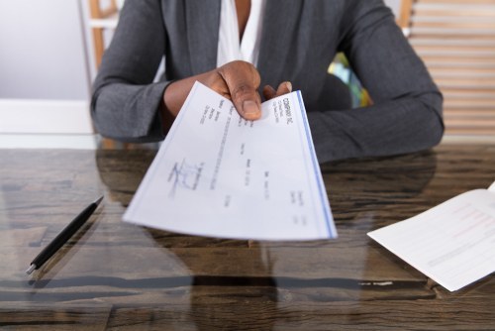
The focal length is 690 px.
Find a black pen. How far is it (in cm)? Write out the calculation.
Position in the image: (63, 236)
Edges: (27, 273), (102, 195)
Span in pixels = sqrt((102 - 27)**2 + (273 - 195)**2) = 108 px
True span ~ 11.0 cm
Distance = focal length * true span / span in pixels = 690 * 11.0 / 108 = 70.3 cm
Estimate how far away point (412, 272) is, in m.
0.674
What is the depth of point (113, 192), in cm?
81.6
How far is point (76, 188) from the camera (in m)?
0.822
